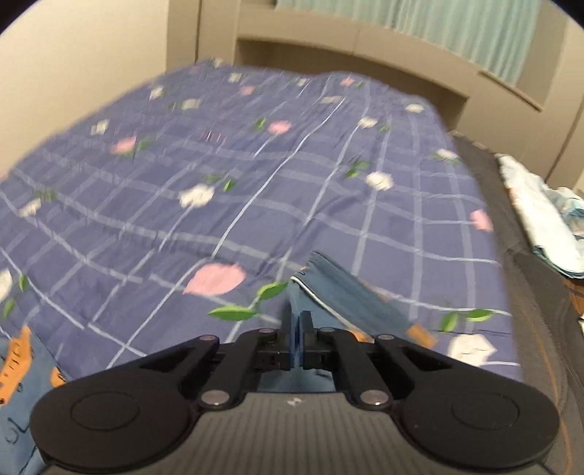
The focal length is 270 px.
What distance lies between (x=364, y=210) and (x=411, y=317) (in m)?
0.147

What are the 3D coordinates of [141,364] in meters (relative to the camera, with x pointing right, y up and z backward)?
(-0.043, -0.031, -0.062)

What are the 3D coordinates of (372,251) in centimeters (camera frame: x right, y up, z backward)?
(8.1, 0.2, -27.9)

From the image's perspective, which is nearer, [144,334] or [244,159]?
[144,334]

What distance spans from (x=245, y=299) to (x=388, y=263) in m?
0.152

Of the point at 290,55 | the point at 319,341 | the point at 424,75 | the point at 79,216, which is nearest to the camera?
the point at 319,341

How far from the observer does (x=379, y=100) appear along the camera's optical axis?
70.2 cm

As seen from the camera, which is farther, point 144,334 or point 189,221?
point 189,221

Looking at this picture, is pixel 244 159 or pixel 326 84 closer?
pixel 244 159

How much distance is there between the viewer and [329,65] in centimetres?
133.4

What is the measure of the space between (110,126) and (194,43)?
1.377 meters

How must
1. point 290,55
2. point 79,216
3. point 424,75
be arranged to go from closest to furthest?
point 79,216
point 424,75
point 290,55

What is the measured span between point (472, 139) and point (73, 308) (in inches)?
70.10

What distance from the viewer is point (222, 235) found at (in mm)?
259

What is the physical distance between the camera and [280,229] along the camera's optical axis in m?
0.276

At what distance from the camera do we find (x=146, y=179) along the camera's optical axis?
32.8cm

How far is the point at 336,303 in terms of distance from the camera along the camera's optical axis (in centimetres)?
18.7

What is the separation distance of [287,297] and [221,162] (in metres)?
0.253

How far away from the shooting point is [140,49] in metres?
1.131

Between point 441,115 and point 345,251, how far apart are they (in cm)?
158.4

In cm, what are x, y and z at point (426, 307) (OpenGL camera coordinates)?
(12.9, -5.3, -24.1)

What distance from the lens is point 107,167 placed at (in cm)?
33.7

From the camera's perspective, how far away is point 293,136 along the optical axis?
44.8cm
